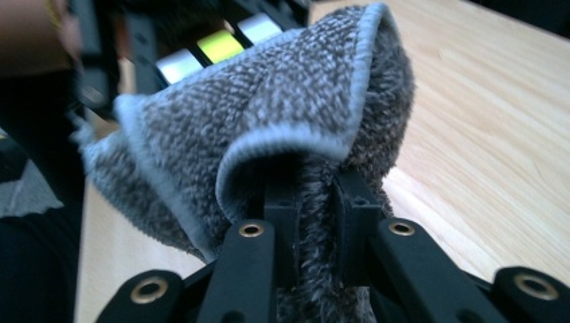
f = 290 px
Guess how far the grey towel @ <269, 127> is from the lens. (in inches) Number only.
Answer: 2.9
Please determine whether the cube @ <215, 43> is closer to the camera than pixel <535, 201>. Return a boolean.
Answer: True
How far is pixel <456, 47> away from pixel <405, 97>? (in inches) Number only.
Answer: 15.0
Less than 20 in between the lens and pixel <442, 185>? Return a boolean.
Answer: True
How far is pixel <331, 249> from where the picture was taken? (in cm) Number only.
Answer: 8.2
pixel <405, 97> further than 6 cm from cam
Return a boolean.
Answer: True
